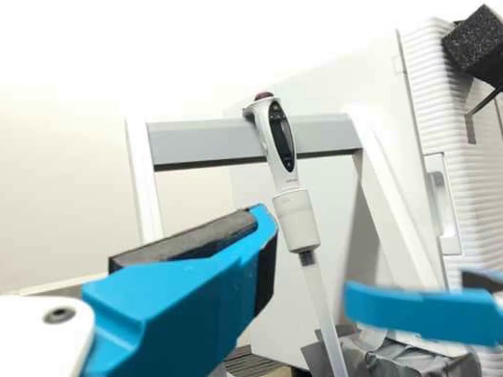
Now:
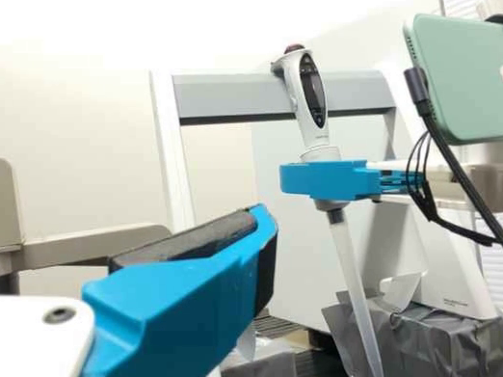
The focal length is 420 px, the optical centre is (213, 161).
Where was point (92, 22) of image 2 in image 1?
[71, 62]
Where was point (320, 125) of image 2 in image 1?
[289, 170]
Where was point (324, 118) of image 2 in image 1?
[293, 162]
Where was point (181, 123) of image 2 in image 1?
[155, 170]
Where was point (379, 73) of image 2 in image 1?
[346, 116]
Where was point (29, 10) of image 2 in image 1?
[8, 51]
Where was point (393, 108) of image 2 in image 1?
[360, 149]
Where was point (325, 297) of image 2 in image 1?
[304, 336]
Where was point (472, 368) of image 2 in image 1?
out of view
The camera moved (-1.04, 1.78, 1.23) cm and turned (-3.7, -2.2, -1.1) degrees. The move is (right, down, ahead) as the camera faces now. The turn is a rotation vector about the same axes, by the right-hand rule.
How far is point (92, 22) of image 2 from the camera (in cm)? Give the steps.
Match in image 1: (71, 62)
Lens distortion: small
With the camera's turn undone = (71, 62) rotated by (3.7, 2.2, 1.1) degrees = (89, 32)
Disparity in y = 32 − 22 = 10 px
Pixels from centre = 32 − 161 = -129 px
Depth = (focal length × move down − pixels from centre × move ahead) / disparity = (420 × 1.78 − (-129) × 1.23) / 10 = (747.6 − (-158.67)) / 10 = 906.27 / 10 = 90.6 cm
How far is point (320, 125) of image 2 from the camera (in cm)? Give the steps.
Match in image 1: (289, 170)
Lens distortion: small
With the camera's turn undone = (289, 170) rotated by (3.7, 2.2, 1.1) degrees = (306, 144)
Disparity in y = 144 − 125 = 19 px
Pixels from centre = 144 − 161 = -17 px
Depth = (focal length × move down − pixels from centre × move ahead) / disparity = (420 × 1.78 − (-17) × 1.23) / 19 = (747.6 − (-20.91)) / 19 = 768.51 / 19 = 40.4 cm
